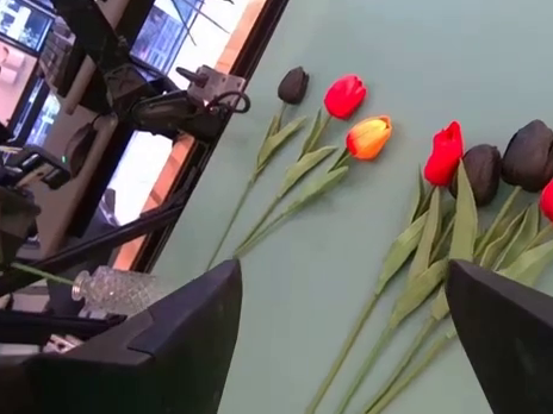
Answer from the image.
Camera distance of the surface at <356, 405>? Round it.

It's about 31 cm away.

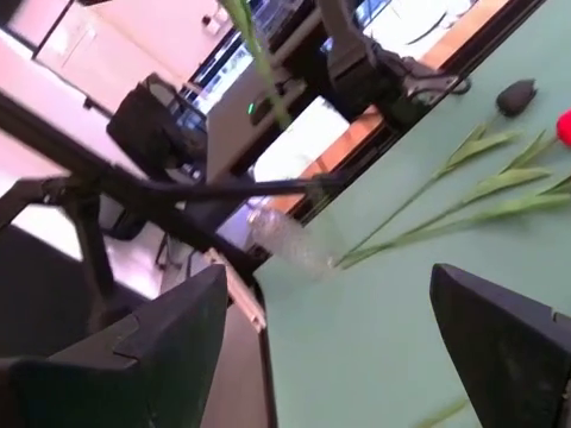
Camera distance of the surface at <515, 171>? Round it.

It's about 39 cm away.

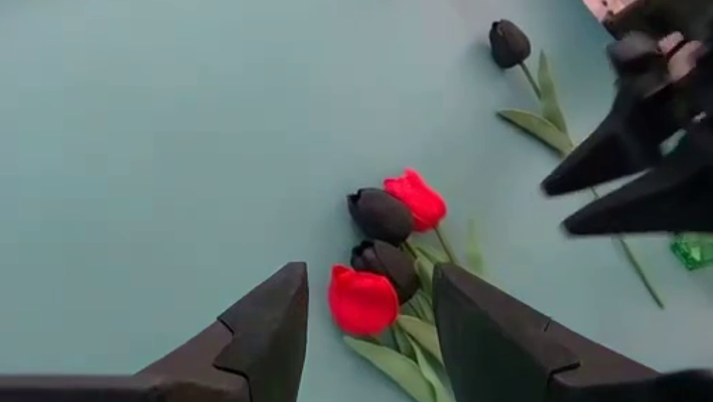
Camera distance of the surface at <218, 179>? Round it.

It's about 27 cm away.

